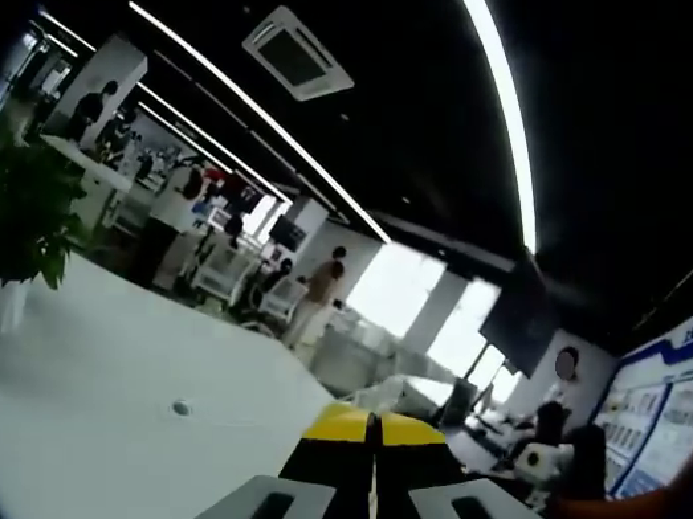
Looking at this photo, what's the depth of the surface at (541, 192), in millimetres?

2116

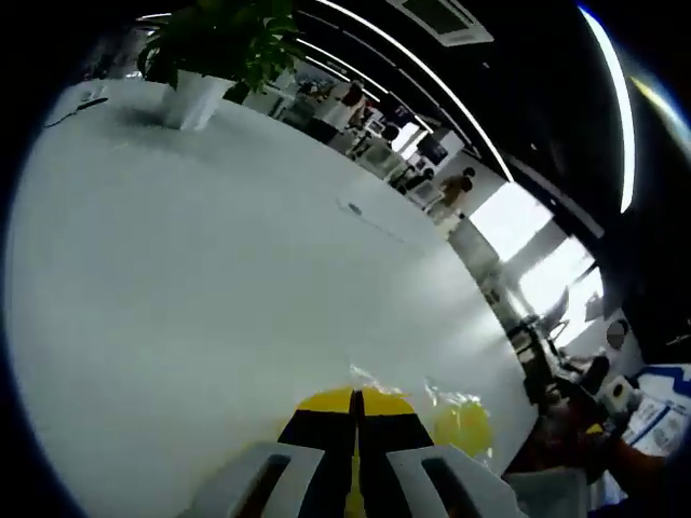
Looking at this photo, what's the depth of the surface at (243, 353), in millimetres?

153

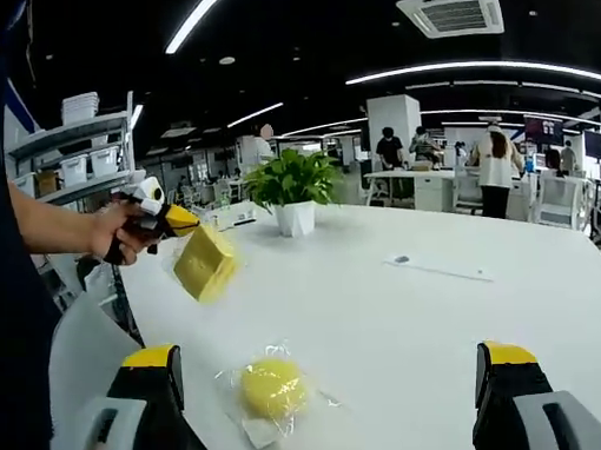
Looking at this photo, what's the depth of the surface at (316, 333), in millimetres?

387

